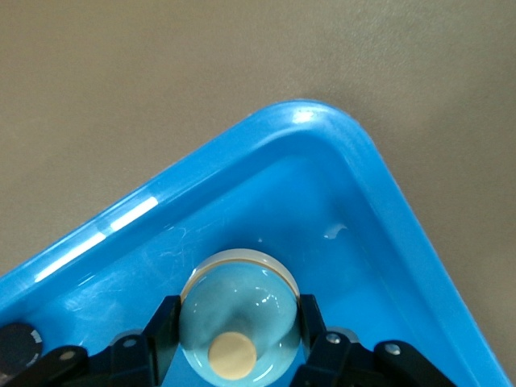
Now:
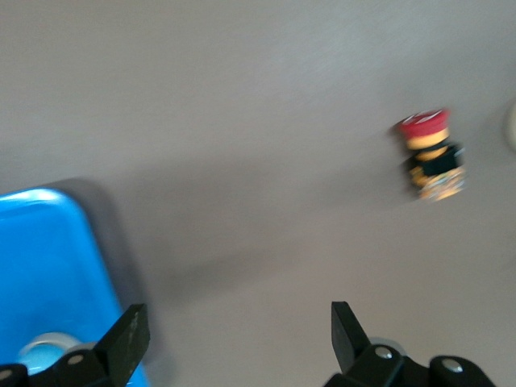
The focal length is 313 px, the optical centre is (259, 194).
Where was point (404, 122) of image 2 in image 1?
out of view
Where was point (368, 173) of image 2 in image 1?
out of view
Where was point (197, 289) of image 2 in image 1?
out of view
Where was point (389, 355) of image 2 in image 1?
on the gripper
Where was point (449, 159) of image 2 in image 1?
out of view
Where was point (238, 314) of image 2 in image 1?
out of view
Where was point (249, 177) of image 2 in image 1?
out of view
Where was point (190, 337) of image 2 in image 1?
out of view
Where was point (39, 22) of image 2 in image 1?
out of view
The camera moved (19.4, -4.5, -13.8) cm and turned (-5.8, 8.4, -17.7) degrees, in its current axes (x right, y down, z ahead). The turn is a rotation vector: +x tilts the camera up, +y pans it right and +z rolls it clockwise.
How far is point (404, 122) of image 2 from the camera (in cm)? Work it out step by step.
In image 1: out of view, so can't triangulate
Depth ≈ 28.7 cm
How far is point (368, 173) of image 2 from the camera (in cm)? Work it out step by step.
In image 1: out of view, so can't triangulate
Depth ≈ 30.6 cm
